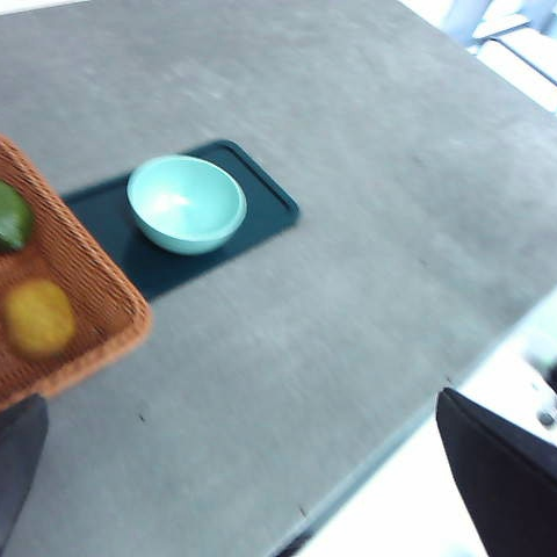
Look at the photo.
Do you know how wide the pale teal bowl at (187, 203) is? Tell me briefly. The pale teal bowl at (187, 203) is approximately 4.8 in in width.
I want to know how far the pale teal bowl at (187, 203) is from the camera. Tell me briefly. In this image, the depth of the pale teal bowl at (187, 203) is roughly 23.8 in.
